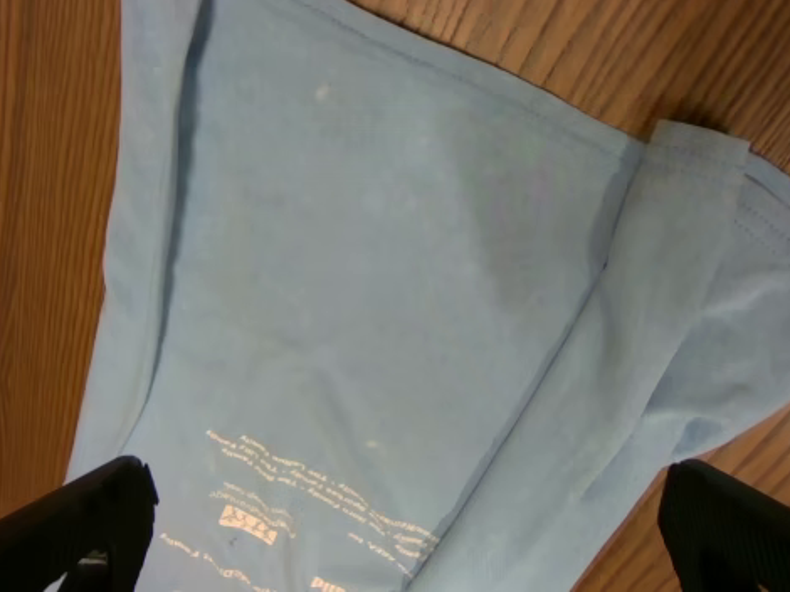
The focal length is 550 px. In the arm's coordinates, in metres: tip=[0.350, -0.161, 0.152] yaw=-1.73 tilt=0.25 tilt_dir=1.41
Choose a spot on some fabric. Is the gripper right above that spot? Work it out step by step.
Fabric: at (466, 305)
Spot straight below the gripper: (500, 220)
Error right in the image ≈ -0.013 m
Error up in the image ≈ -0.043 m
Image right, in the arm's axes = (cos(yaw), sin(yaw)) = (cos(-1.73), sin(-1.73)) = (-0.159, -0.987)
Image up, in the arm's axes = (-sin(yaw), cos(yaw)) = (0.987, -0.159)
Move = error right * image right + error up * image up = -0.013 * (-0.159, -0.987) + (-0.043) * (0.987, -0.159) = (-0.040, 0.020) m
Target = tip + move = (0.350, -0.161) + (-0.040, 0.020) = (0.310, -0.141) m
Length of the move = sqrt((-0.040)^2 + 0.020^2) = 0.045 m
Lined up (within 0.02 m)? 0.045 >= 0.02, so no
